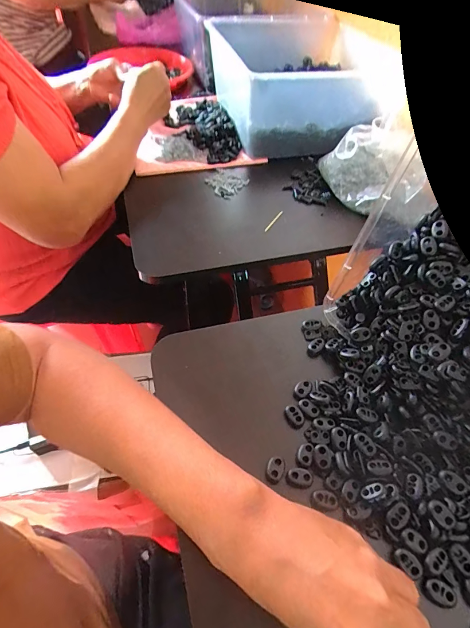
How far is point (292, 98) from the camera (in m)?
0.604
